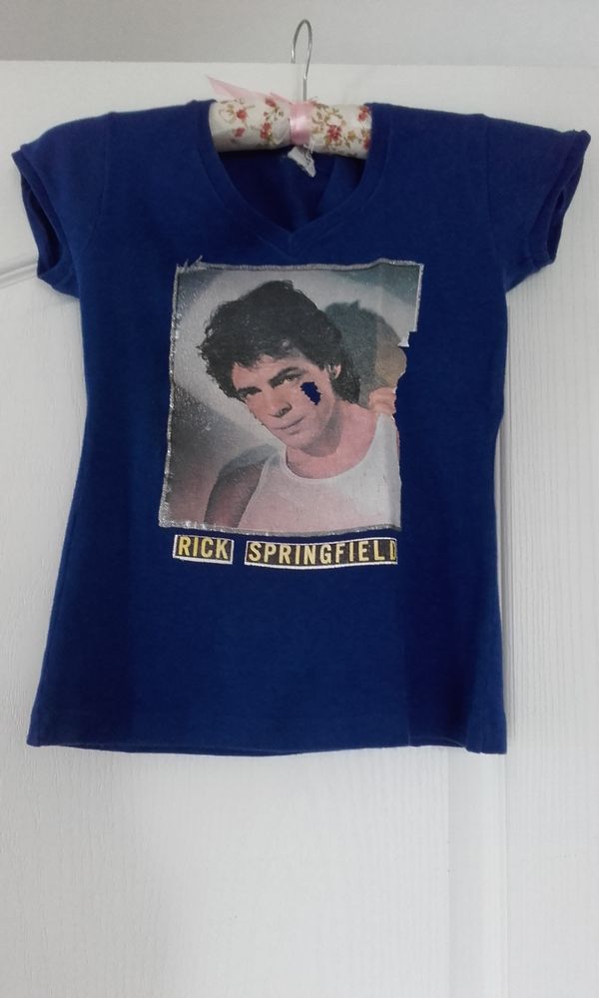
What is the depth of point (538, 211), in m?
0.760
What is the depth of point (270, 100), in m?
0.758
